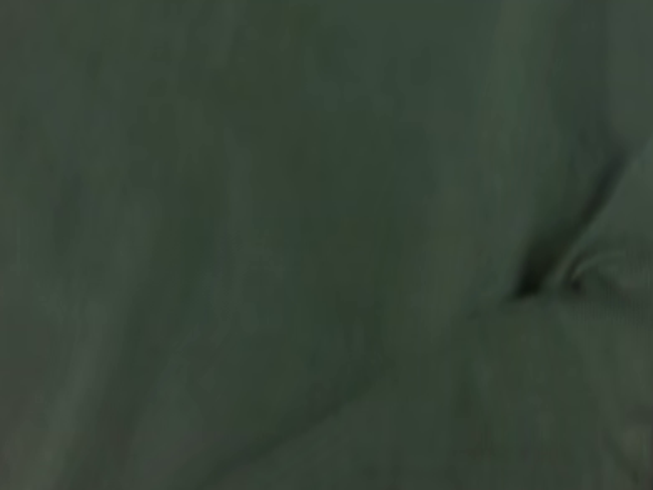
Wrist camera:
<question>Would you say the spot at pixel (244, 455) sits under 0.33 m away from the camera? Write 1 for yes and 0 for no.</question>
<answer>1</answer>
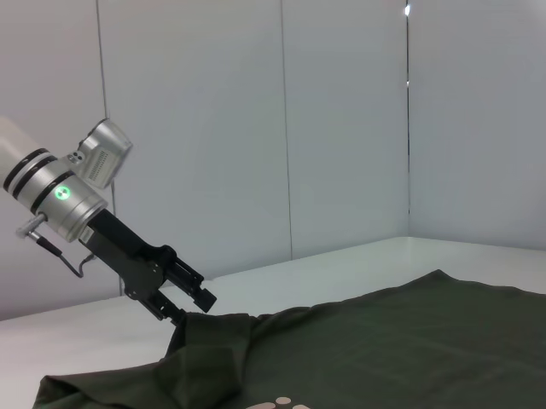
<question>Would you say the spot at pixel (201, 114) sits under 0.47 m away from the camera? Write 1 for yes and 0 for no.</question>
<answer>0</answer>
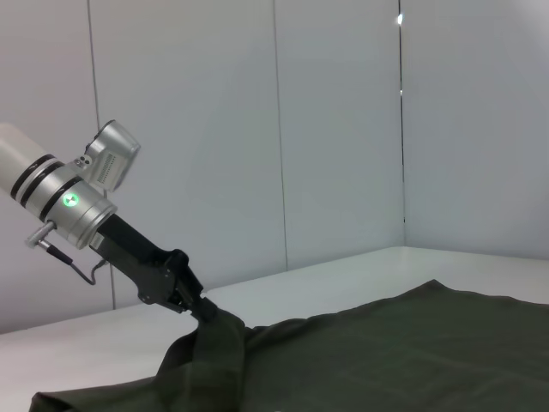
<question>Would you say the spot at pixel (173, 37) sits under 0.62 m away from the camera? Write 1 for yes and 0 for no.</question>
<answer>0</answer>
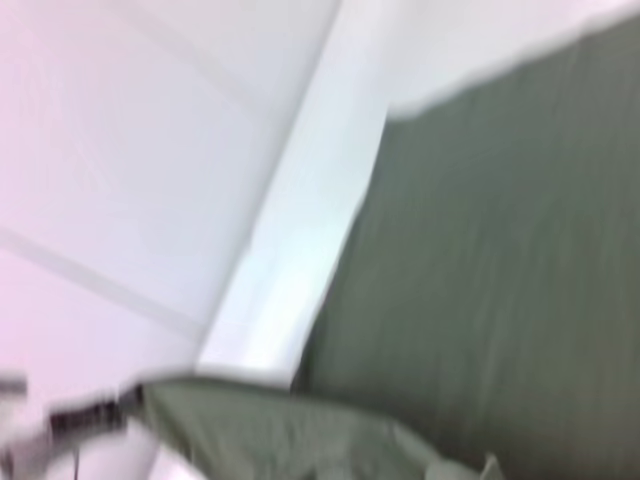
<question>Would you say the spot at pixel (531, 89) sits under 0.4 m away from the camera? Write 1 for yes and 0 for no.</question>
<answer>0</answer>
